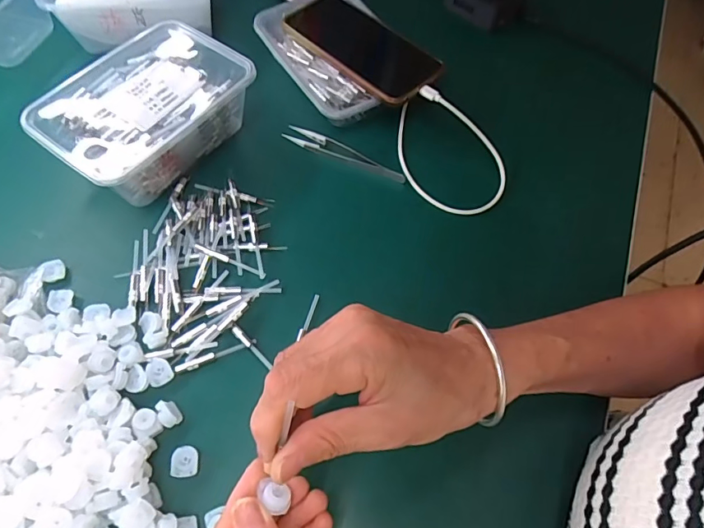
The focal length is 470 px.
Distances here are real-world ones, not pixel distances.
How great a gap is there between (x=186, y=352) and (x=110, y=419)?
2.50 inches

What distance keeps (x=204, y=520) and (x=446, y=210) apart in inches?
11.89

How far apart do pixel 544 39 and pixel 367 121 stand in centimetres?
24.7

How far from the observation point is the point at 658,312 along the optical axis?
31.2 cm

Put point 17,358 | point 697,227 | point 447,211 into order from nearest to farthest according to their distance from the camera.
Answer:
point 17,358, point 447,211, point 697,227

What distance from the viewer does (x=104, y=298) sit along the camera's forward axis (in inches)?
14.70

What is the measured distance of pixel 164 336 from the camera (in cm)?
35.1

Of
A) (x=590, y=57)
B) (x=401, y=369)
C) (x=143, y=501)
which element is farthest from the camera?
(x=590, y=57)

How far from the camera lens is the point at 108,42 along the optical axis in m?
0.506

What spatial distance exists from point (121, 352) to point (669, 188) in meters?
1.662

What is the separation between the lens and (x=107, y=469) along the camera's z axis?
0.289 meters

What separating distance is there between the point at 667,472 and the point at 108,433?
1.030 feet

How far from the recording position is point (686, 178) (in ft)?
4.949

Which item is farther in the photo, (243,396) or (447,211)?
(447,211)

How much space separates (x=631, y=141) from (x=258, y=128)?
396 mm

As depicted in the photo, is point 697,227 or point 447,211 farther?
point 697,227

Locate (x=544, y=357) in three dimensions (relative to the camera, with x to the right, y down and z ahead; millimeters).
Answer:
(107, 52, 262)

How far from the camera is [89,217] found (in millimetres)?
415

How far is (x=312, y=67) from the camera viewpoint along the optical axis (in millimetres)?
473

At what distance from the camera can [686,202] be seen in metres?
1.456

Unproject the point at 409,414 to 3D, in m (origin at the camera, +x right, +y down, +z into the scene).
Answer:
(0.027, 0.070, 0.220)

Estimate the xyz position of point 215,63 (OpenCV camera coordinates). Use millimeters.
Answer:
(-123, -180, 425)
